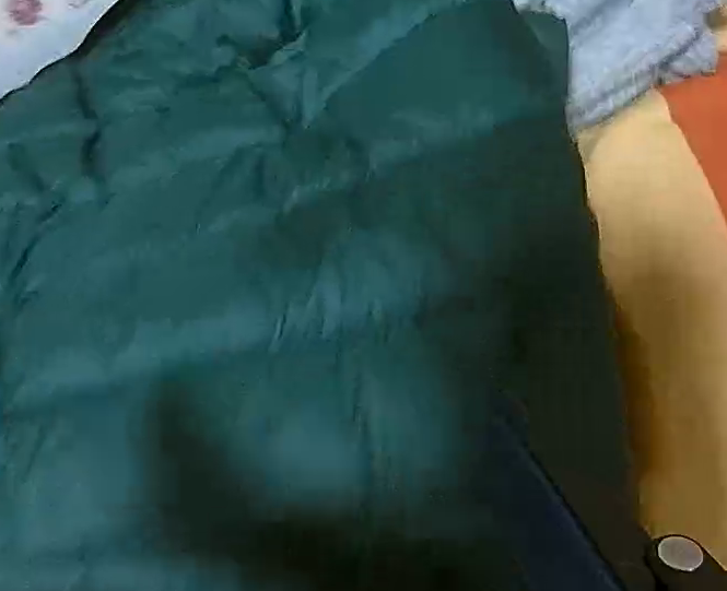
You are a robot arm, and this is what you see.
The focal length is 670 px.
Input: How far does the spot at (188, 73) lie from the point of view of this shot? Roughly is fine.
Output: Somewhere near 24 cm.
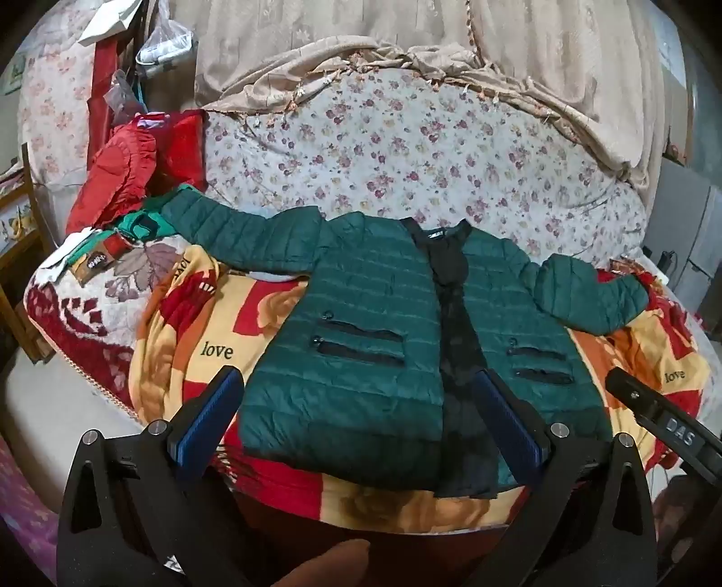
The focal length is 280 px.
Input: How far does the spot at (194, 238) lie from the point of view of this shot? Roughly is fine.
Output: Somewhere near 48 cm.
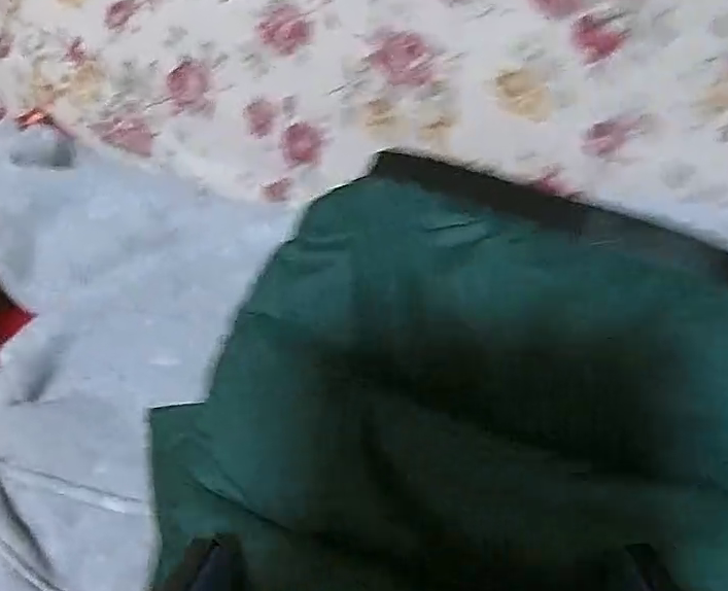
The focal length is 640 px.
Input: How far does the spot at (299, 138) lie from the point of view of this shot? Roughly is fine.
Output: Somewhere near 30 cm.
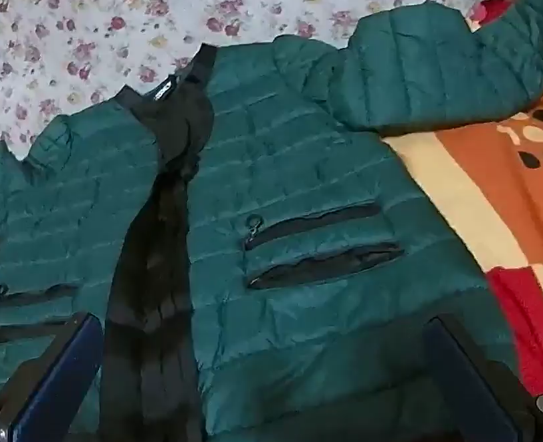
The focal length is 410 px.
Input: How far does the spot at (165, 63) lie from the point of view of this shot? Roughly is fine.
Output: Somewhere near 60 cm.
